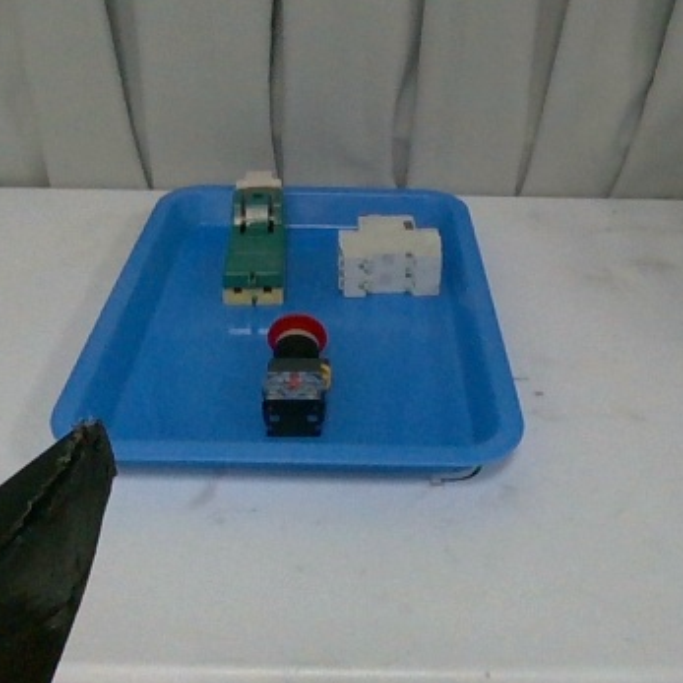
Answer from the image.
The straight-line distance between the gripper tips and the blue tray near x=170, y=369 is 17.1 in.
